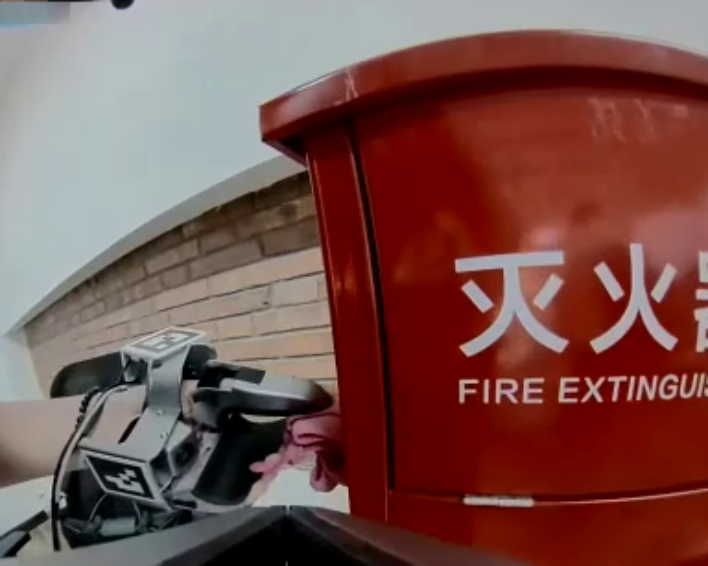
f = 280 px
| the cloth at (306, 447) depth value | 6.4 inches |
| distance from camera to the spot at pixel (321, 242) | 5.7 inches |
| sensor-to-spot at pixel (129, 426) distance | 5.4 inches |
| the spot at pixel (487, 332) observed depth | 4.7 inches |
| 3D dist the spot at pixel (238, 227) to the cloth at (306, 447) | 23.4 inches |
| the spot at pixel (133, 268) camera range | 29.0 inches |
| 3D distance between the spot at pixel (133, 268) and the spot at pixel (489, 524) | 39.9 inches |
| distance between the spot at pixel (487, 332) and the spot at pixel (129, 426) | 9.0 inches |
